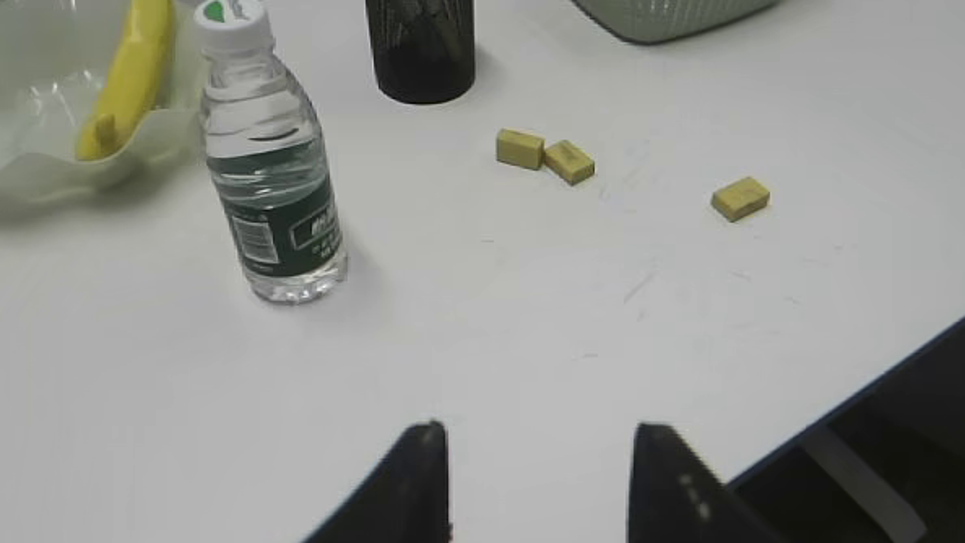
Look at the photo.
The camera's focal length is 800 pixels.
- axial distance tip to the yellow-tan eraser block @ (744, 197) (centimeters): 40.0
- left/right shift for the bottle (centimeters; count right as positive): -12.6
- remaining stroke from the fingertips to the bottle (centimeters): 27.8
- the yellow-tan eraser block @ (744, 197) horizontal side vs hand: right
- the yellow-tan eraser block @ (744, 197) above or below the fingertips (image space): above
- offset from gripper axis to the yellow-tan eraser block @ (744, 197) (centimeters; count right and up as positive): 14.0, -6.8
